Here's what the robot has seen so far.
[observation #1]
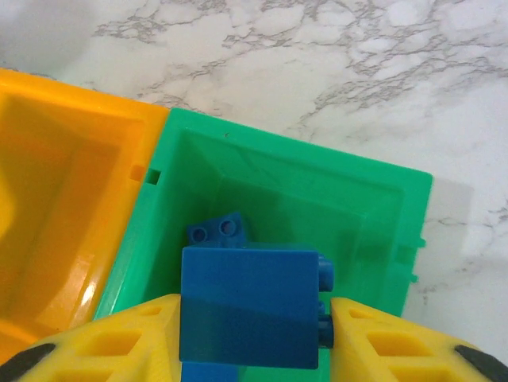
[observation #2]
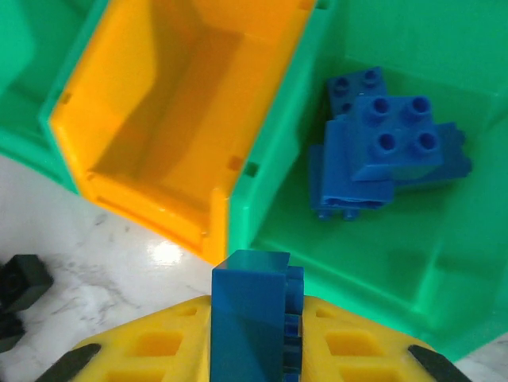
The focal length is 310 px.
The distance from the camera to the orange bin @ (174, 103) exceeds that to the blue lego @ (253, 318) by 0.173 metres.
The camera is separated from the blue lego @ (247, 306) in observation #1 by 0.084 metres.
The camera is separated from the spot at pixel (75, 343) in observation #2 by 0.240 metres.
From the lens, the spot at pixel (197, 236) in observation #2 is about 0.186 metres away.
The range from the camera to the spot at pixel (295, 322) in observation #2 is 0.082 metres.
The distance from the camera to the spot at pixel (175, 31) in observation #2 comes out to 0.231 metres.
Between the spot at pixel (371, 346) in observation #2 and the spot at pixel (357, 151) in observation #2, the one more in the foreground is the spot at pixel (371, 346) in observation #2.
